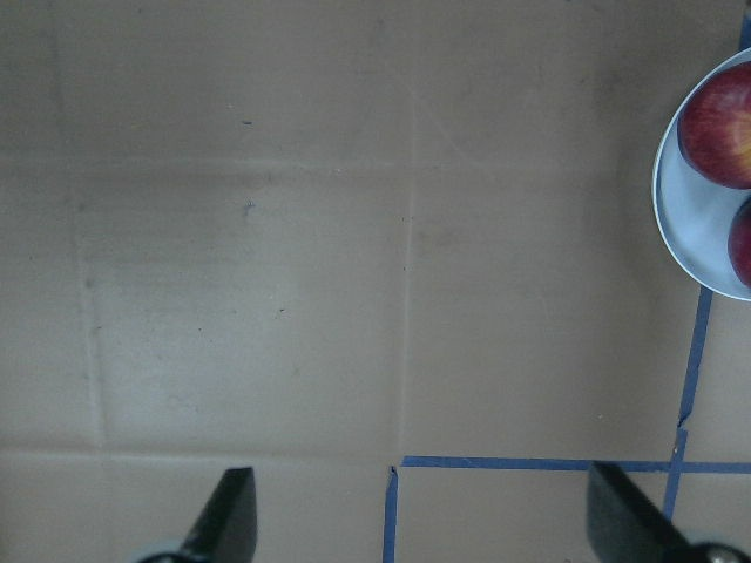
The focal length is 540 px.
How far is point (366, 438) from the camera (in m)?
0.448
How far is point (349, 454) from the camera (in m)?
0.452
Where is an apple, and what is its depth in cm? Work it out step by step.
Pixel: (716, 117)
Opposite edges: (714, 75), (714, 181)
Size in pixels = 181 - 75 = 106 px
Real size ≈ 6.6 cm
Distance = focal length × real size / size in pixels = 540 × 6.6 / 106 = 33.6 cm
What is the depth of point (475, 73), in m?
0.385
